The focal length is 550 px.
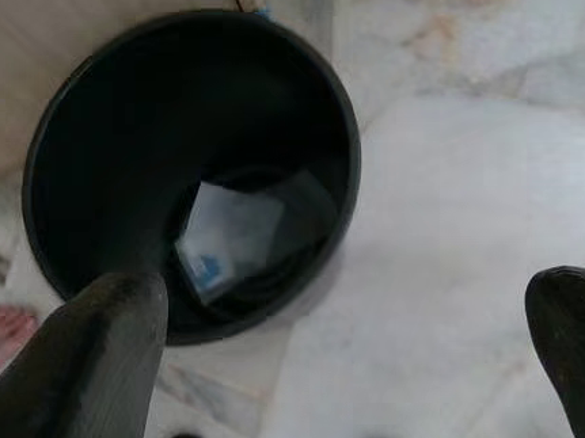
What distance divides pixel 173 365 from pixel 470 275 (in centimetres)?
37.5

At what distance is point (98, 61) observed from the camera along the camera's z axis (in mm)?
470

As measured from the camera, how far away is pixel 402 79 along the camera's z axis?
71.6cm

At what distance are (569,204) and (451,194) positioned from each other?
13.0cm

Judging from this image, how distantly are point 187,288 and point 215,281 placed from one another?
0.034 m

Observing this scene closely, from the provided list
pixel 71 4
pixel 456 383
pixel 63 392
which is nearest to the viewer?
pixel 63 392

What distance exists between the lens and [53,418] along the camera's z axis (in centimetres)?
5.7

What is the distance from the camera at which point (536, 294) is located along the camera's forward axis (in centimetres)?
10.1

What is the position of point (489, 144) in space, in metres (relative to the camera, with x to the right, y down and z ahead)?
(0.235, -0.088, 0.675)

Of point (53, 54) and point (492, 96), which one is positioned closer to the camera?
point (53, 54)

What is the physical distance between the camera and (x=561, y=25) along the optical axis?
2.296 ft

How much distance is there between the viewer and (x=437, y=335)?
2.059ft

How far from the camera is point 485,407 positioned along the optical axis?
600mm

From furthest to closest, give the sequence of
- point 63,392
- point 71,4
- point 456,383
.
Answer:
1. point 456,383
2. point 71,4
3. point 63,392

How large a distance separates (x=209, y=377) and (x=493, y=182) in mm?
413

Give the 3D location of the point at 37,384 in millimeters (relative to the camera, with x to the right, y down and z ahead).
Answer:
(-29, 19, 60)

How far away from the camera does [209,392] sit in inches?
25.78

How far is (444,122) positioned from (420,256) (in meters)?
0.172

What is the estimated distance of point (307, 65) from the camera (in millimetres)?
455

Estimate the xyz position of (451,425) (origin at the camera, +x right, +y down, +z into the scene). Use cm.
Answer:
(17.4, 22.8, 60.0)

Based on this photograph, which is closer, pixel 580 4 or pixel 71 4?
pixel 71 4

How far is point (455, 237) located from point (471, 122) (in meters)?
0.146

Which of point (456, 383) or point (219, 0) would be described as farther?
point (456, 383)
